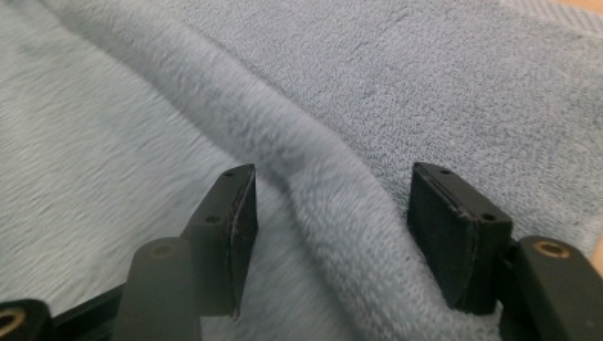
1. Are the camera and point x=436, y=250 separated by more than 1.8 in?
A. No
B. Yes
B. Yes
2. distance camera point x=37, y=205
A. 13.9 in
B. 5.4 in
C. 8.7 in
B. 5.4 in
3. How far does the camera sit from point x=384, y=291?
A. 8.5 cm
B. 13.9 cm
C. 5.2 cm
A. 8.5 cm
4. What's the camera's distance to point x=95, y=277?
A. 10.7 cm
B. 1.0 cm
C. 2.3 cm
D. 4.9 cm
A. 10.7 cm
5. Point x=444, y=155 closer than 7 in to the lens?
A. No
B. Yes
B. Yes
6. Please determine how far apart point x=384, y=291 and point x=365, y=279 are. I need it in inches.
0.2 in
